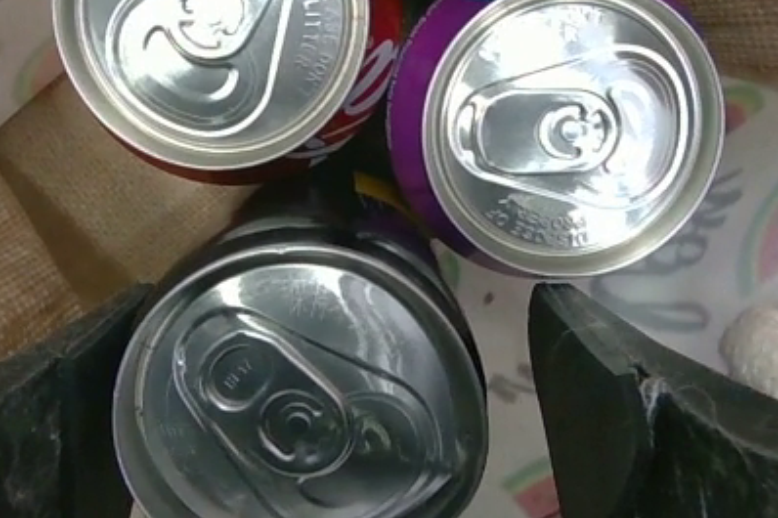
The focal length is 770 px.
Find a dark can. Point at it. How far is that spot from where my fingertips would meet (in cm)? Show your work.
Where the fingertips would meet: pixel (347, 295), depth ~ 14.9 cm
Dark can: pixel (303, 417), depth ~ 11.1 cm
Ahead = object depth - fingertip depth = 11.1 - 14.9 = -3.8 cm
Right of the fingertips ~ -0.5 cm
Down from the fingertips ~ 1.3 cm
Straight-line distance = sqrt(ahead**2 + right**2 + down**2) = sqrt((-3.8)**2 + (-0.5)**2 + 1.3**2) = 4.0 cm
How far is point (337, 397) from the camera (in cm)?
11.1
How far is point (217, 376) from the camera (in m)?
0.110
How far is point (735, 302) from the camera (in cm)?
13.6
